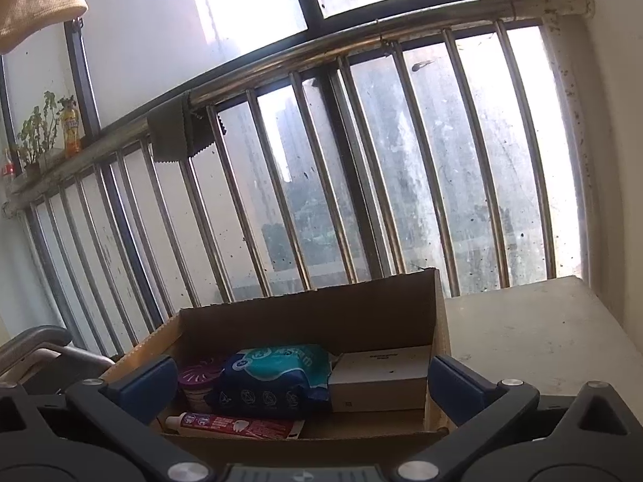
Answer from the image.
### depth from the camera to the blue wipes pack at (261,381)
37.1 centimeters.

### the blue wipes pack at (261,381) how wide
7.3 centimeters.

